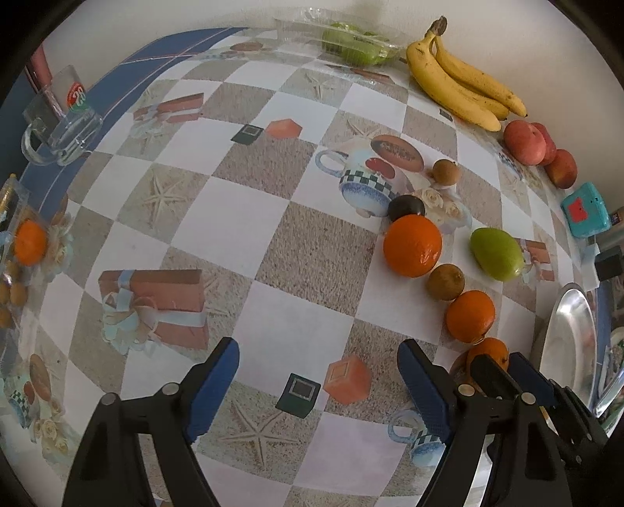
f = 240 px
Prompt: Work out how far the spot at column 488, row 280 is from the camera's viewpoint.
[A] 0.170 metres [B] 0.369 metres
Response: A

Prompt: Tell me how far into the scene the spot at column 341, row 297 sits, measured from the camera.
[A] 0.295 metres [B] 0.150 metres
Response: B

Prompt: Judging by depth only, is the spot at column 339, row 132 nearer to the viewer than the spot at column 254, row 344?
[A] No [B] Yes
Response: A

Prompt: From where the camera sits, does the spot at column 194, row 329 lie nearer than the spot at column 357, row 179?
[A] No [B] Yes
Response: B

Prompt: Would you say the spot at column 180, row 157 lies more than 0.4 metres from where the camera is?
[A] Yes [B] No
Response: B

